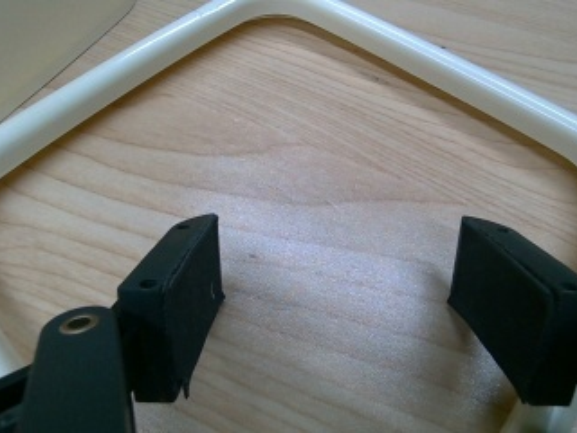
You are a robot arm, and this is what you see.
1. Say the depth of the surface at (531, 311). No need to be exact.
7 centimeters.
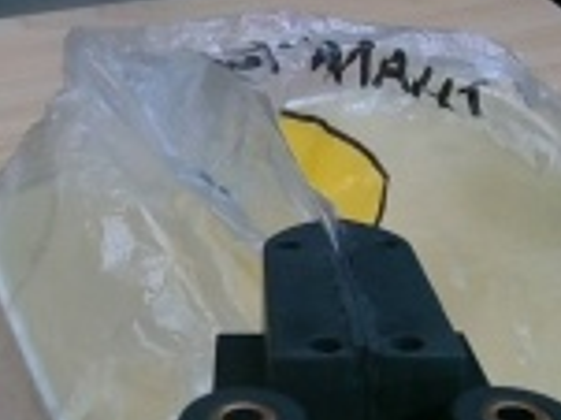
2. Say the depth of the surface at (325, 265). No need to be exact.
10 centimeters.
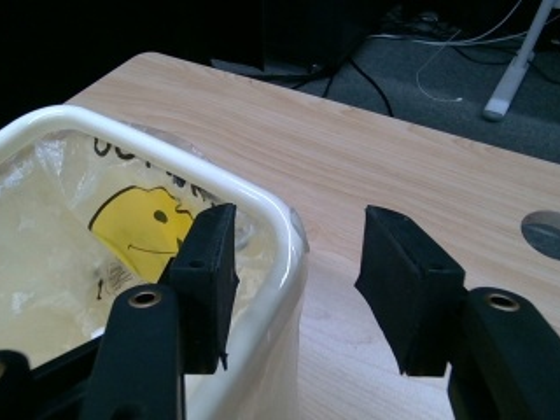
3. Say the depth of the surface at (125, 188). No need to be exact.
19 centimeters.
